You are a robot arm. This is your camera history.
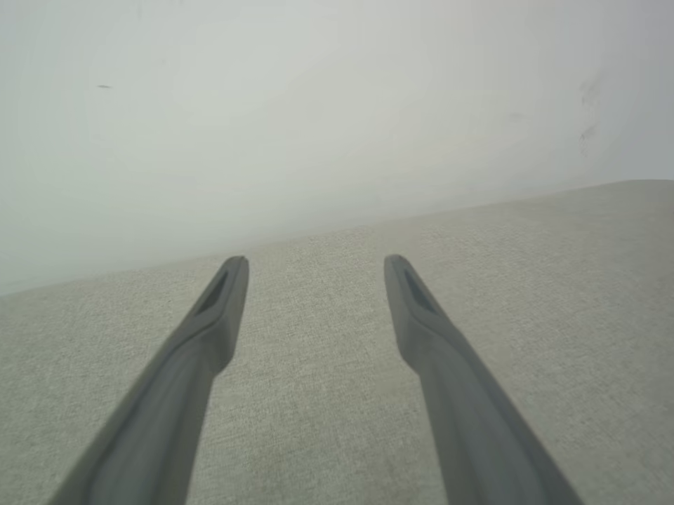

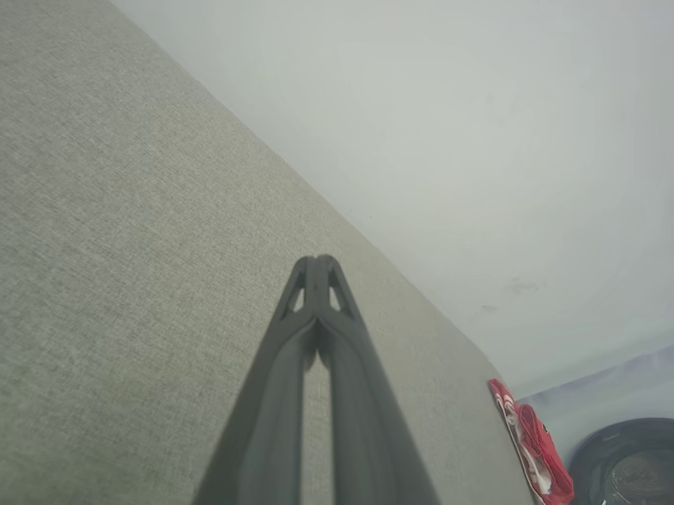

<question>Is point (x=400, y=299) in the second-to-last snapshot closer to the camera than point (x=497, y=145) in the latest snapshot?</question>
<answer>yes</answer>
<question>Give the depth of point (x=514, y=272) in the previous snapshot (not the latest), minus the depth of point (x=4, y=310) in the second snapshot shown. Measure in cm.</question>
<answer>17.1 cm</answer>
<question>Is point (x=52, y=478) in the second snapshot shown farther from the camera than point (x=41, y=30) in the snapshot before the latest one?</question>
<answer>no</answer>
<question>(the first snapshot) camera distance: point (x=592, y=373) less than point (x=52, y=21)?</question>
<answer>yes</answer>
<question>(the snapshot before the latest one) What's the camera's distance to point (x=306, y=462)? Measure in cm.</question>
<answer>17.3 cm</answer>
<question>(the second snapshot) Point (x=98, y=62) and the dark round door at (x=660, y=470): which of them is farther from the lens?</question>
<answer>the dark round door at (x=660, y=470)</answer>
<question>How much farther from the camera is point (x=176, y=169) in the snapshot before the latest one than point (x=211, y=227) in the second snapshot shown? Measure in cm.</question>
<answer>21.9 cm</answer>
